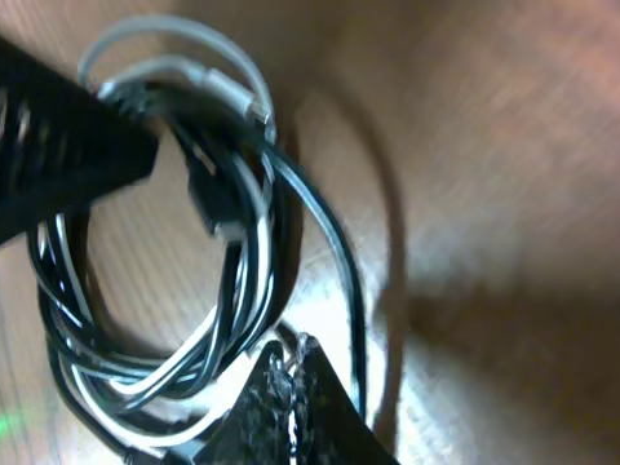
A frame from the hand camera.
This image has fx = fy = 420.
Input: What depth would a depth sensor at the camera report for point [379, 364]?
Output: 115mm
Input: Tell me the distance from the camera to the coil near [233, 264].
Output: 123mm
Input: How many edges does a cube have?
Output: A cube has twelve edges.
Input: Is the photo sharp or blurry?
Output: It is rather blurry, with soft edges on most things.
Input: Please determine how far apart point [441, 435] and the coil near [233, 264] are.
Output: 72mm
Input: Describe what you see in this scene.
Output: A coiled bundle of black and white cables lies on a brown surface. Dark gripper fingers reach in from the left and bottom edges. There is a bright glare on the surface near the bottom, along with some shadows.
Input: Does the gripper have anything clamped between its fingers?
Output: No, nothing appears to be clamped between the fingers, which are spread apart near the cables.
